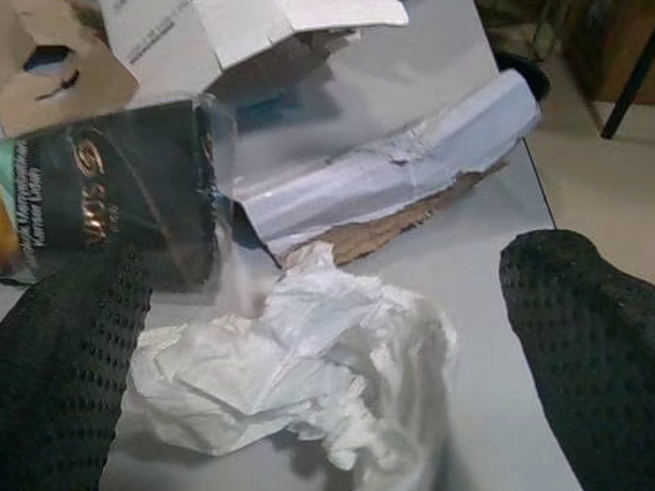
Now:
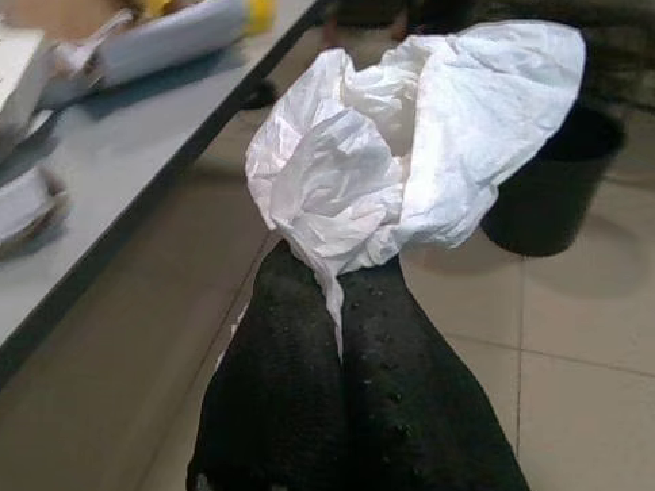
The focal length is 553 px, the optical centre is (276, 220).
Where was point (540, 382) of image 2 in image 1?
hidden
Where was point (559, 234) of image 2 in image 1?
hidden
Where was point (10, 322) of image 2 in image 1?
hidden
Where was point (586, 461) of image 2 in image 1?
hidden
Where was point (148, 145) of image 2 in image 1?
[445, 61]
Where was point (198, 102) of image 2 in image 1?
[445, 14]
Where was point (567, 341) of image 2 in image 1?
hidden
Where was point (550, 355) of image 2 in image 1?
hidden
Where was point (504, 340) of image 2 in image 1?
hidden
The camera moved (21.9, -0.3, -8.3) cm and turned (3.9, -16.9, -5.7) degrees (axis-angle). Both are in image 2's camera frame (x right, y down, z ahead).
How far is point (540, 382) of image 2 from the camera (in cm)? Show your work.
Match in image 1: hidden, so can't triangulate
Estimated depth ≈ 87.7 cm
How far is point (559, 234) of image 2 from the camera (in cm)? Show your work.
Match in image 1: hidden, so can't triangulate
Estimated depth ≈ 100.4 cm
